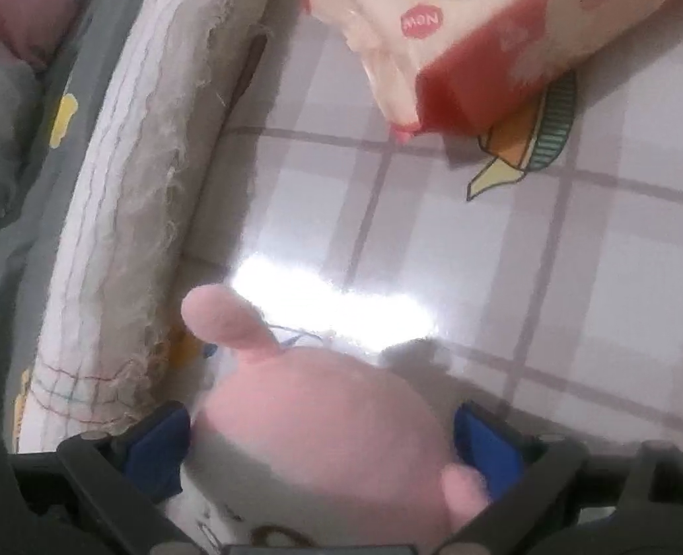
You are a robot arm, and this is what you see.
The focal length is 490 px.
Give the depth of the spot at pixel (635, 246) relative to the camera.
approximately 0.149 m

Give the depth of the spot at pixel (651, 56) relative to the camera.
approximately 0.152 m

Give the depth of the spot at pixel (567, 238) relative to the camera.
approximately 0.164 m

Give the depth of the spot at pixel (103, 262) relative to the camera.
approximately 0.214 m

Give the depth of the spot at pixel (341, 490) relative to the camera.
approximately 0.104 m

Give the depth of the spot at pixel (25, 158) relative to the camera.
approximately 0.395 m

